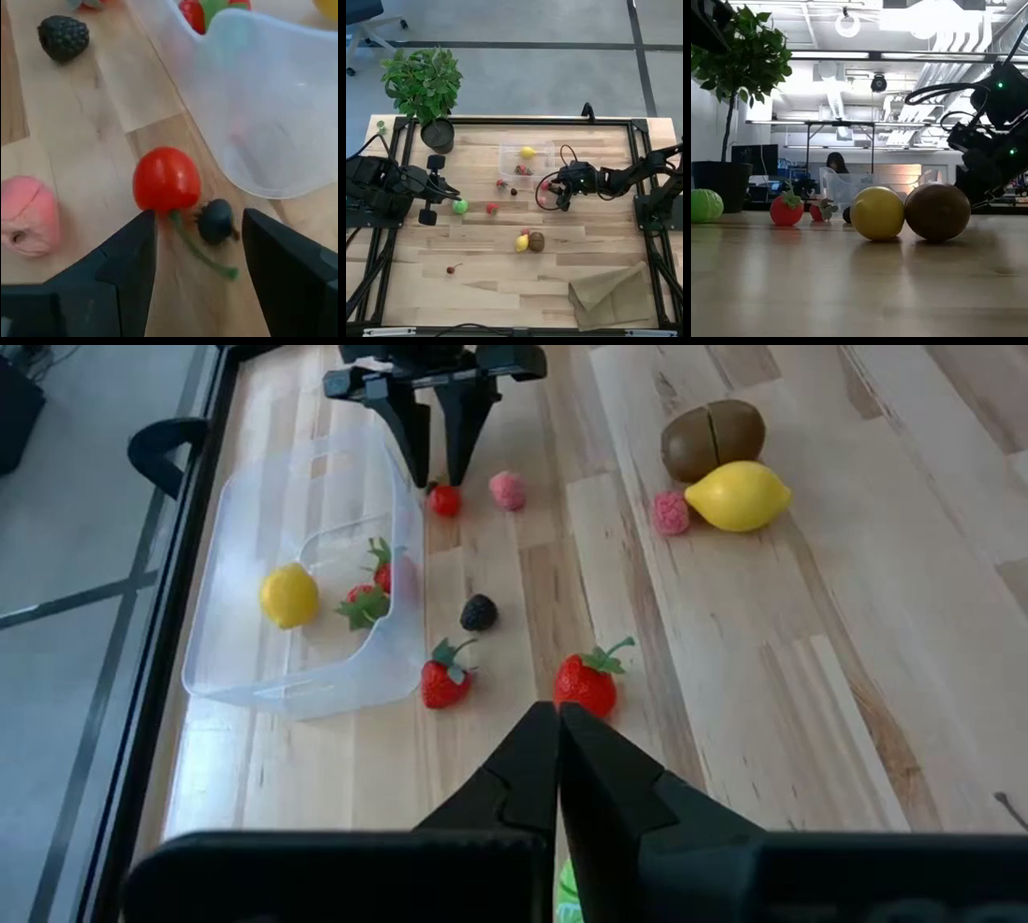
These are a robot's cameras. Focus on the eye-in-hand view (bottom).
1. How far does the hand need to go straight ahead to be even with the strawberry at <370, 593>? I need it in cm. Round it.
about 29 cm
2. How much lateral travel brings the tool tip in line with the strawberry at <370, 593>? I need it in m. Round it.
left: 0.13 m
